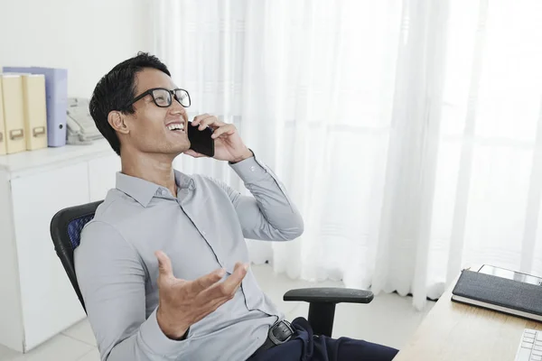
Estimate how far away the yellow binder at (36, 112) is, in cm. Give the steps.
Edge pixels: (33, 74), (36, 149)
True span ≈ 33.3 cm
Apparent span = √((36 - 33)² + (149 - 74)²) = 75 px
Focal length ≈ 550 px
Depth = focal length · true span / apparent span = 550 · 33.3 / 75 = 244.2 cm
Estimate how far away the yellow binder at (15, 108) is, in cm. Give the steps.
Edge pixels: (10, 73), (15, 152)
True span ≈ 33.7 cm
Apparent span = √((15 - 10)² + (152 - 73)²) = 79 px
Depth = focal length · true span / apparent span = 550 · 33.7 / 79 = 234.6 cm
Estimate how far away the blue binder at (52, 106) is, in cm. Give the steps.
Edge pixels: (49, 67), (49, 147)
True span ≈ 36.1 cm
Apparent span = 147 - 67 = 80 px
Depth = focal length · true span / apparent span = 550 · 36.1 / 80 = 248.2 cm
